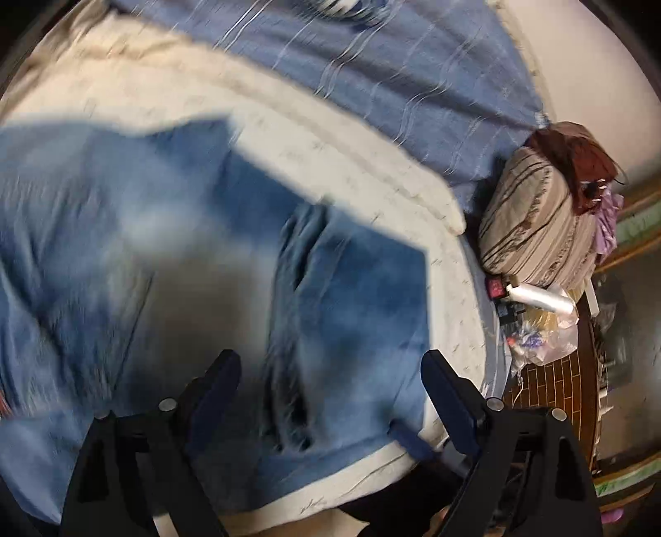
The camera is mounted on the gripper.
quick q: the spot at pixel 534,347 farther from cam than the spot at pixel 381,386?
Yes
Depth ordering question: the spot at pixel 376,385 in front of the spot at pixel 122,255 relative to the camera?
No
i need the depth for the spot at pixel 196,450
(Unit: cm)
6
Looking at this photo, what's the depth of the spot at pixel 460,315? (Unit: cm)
37
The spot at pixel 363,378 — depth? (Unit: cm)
18
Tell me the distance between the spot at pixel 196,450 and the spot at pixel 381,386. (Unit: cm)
16
